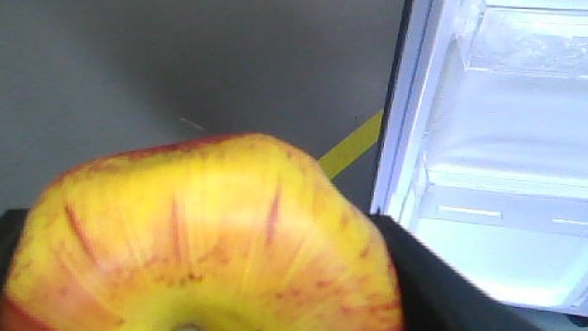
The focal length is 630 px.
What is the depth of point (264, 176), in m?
0.09
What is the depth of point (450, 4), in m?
0.62
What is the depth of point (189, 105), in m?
1.54
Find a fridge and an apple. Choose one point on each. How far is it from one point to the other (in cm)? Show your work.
Fridge: at (494, 152), depth ≈ 80.4 cm
Apple: at (195, 282), depth ≈ 8.9 cm
Difference in the image plane ≈ 37.5 cm
Depth difference = 80.4 − 8.9 = 71.5 cm
Distance = √(difference in the image plane² + depth difference²) = √(37.5² + 71.5²) = 80.7 cm
